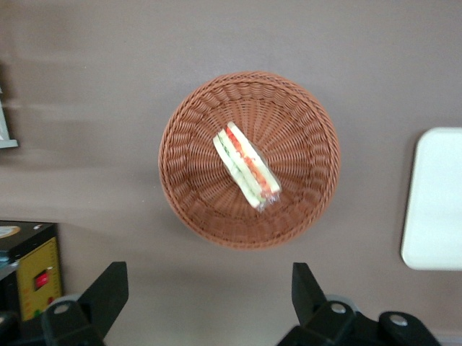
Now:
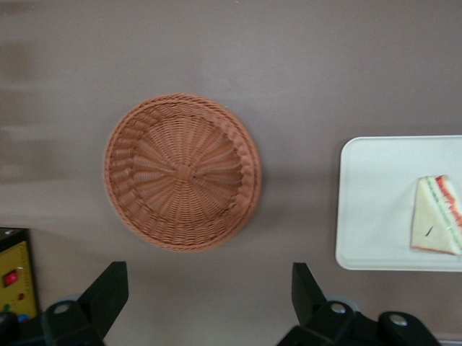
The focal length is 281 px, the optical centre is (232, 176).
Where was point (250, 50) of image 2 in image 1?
[329, 28]
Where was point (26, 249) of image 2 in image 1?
[55, 246]
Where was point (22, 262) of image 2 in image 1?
[51, 261]
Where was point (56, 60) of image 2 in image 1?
[102, 27]
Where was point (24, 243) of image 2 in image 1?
[54, 239]
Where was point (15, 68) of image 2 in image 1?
[51, 35]
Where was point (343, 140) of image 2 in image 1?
[420, 131]
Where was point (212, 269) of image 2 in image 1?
[267, 269]
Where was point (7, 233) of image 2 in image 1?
[36, 228]
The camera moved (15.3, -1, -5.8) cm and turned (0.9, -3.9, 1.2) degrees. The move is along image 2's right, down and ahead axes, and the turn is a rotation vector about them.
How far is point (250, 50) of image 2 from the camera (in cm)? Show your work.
In image 1: (329, 28)
Lens distortion: small
With the camera's turn undone = (329, 28) rotated by (-0.9, 3.9, -1.2) degrees = (347, 28)
Parallax in x = 347 - 250 = 97 px
Pixels from centre = 347 - 232 = 115 px
Depth = (focal length * move right - pixels from centre * move ahead) / parallax = (281 * 15.3 - 115 * (-5.8)) / 97 = (4299.3 - (-667)) / 97 = 4966.3 / 97 = 51.2 cm
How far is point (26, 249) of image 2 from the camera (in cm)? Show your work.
In image 1: (55, 246)
Lens distortion: small
With the camera's turn undone = (55, 246) rotated by (-0.9, 3.9, -1.2) degrees = (81, 251)
Parallax in x = 81 - 26 = 55 px
Pixels from centre = 81 - 232 = -151 px
Depth = (focal length * move right - pixels from centre * move ahead) / parallax = (281 * 15.3 - (-151) * (-5.8)) / 55 = (4299.3 - 875.8) / 55 = 3423.5 / 55 = 62.2 cm
